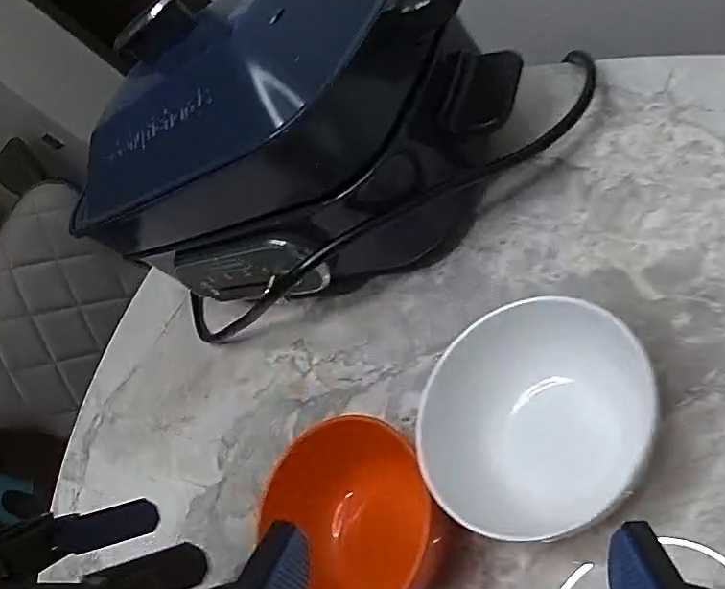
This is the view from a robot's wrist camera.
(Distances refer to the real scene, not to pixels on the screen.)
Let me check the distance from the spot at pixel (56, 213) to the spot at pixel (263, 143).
approximately 88.7 centimetres

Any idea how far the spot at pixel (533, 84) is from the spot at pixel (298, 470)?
approximately 32.5 centimetres

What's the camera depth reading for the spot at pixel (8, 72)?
approximately 171.7 centimetres

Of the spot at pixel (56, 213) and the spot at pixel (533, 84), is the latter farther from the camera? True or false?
false

